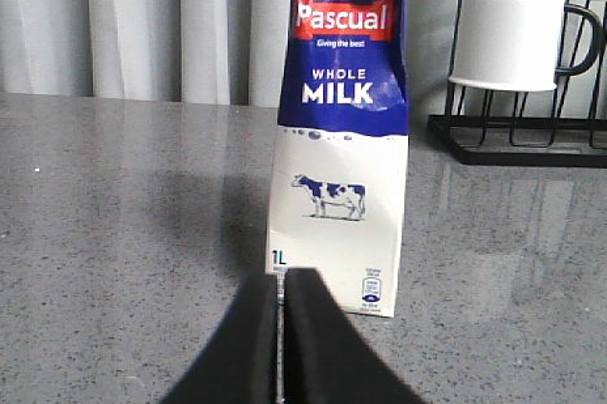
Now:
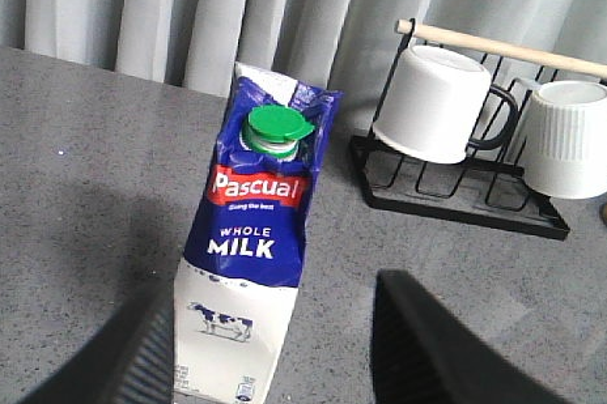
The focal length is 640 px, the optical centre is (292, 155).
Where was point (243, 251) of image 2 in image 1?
[341, 98]
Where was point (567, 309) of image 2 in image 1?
out of view
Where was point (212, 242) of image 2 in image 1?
[306, 87]
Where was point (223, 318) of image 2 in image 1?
[331, 189]
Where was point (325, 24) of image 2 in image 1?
hidden
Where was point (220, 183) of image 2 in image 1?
[303, 14]
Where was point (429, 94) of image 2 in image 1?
[503, 20]
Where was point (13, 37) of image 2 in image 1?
[84, 91]
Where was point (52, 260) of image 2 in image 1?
[145, 224]
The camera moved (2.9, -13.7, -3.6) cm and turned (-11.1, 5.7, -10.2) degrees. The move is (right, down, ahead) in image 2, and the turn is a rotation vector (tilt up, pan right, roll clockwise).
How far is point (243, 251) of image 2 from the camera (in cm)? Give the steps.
In image 1: (341, 98)
Lens distortion: small
Corrected for the turn = (341, 98) rotated by (11.1, -5.7, 10.2) degrees = (299, -25)
Shift in y = -25 − 251 = -276 px
Pixels from centre = -25 − 155 = -180 px
Depth = (focal length × move down − pixels from centre × move ahead) ÷ shift = (640 × (-13.7) − (-180) × (-3.6)) ÷ (-276) = (-8768 − 648) ÷ (-276) = -9416 ÷ (-276) = 34.1 cm
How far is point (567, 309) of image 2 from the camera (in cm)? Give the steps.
In image 1: out of view, so can't triangulate
Depth by eye ≈ 58.2 cm
